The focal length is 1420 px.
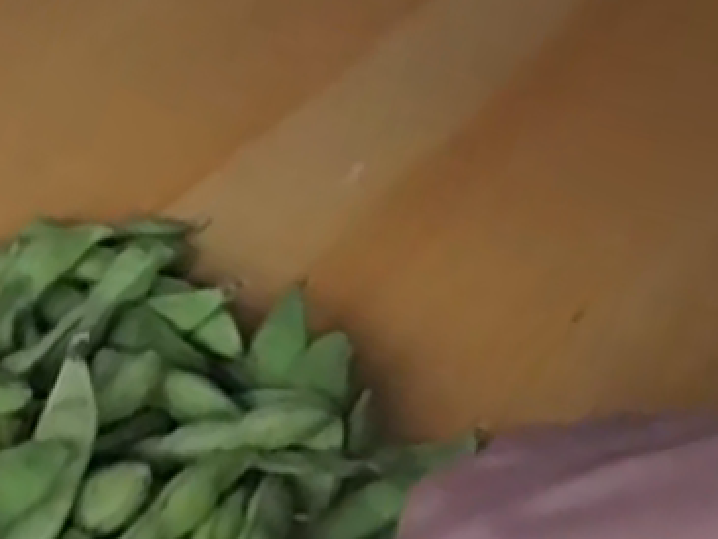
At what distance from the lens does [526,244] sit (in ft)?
1.257

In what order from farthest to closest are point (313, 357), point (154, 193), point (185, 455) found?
1. point (154, 193)
2. point (313, 357)
3. point (185, 455)

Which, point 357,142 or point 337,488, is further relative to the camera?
point 357,142

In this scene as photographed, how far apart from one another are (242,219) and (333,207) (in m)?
0.025

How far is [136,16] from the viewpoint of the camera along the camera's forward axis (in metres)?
0.516

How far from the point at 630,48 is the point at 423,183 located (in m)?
0.114

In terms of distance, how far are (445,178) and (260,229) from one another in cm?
5.5

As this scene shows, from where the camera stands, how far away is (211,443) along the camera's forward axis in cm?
28.5

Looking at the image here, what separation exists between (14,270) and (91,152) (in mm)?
79

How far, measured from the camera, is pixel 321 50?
512mm

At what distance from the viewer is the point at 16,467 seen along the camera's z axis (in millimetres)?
261

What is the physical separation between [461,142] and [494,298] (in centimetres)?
6.6

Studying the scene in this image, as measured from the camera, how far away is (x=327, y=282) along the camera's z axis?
379 millimetres

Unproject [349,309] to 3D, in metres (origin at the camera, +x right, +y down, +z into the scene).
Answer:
(-0.003, 0.010, 0.374)

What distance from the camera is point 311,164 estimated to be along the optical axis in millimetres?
416

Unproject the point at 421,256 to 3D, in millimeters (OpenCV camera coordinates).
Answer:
(17, -4, 381)

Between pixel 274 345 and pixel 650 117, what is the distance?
16.9cm

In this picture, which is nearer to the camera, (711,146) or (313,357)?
(313,357)

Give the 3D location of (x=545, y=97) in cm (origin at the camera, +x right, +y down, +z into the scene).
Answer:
(5.9, -5.4, 45.0)

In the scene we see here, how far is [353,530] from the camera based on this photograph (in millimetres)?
298

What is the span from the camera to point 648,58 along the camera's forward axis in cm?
47.3

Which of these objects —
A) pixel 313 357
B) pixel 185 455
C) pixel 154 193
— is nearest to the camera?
pixel 185 455

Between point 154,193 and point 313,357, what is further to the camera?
point 154,193
